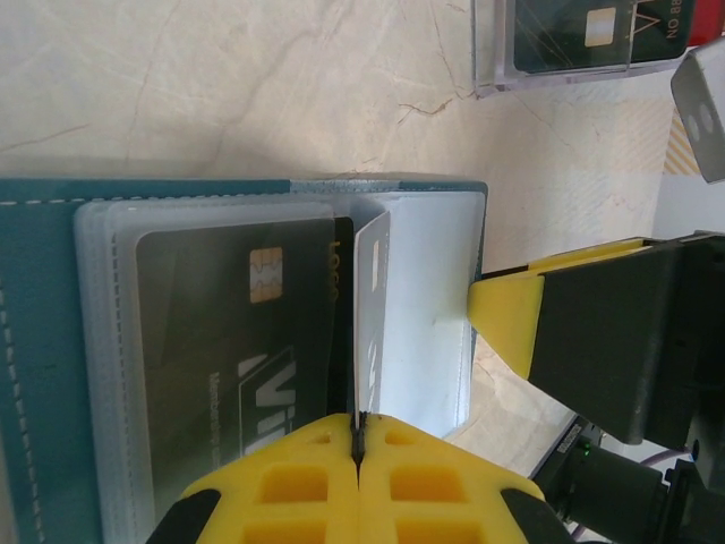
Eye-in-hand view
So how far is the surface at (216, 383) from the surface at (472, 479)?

around 0.051 meters

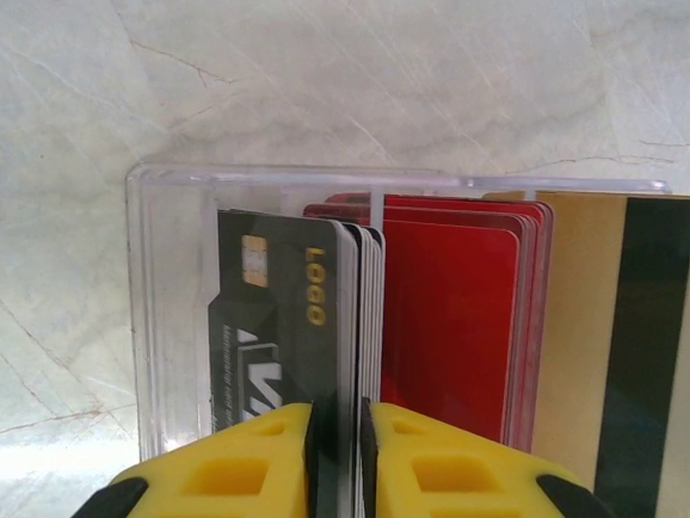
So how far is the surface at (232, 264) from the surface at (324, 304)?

around 0.028 meters

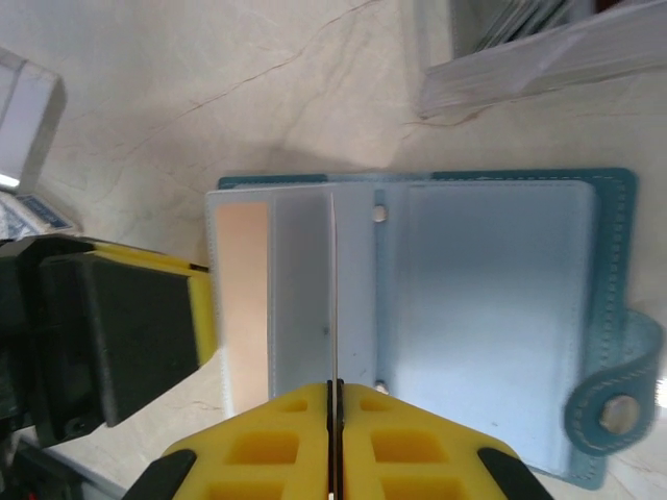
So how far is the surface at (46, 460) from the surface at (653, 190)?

around 0.456 meters

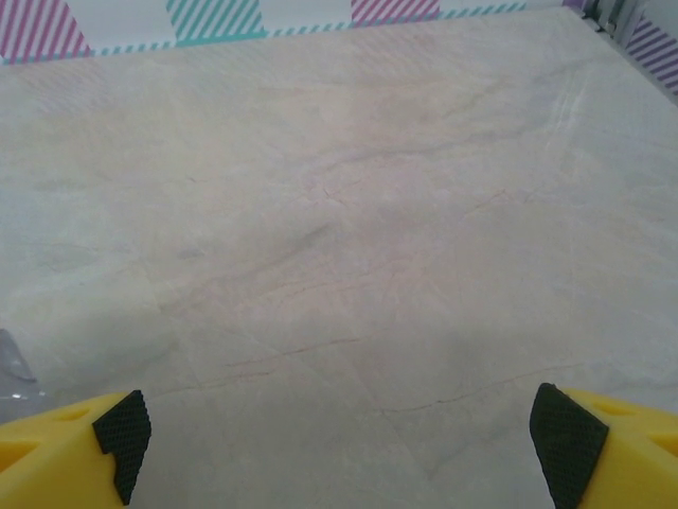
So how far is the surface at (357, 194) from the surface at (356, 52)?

around 0.176 meters

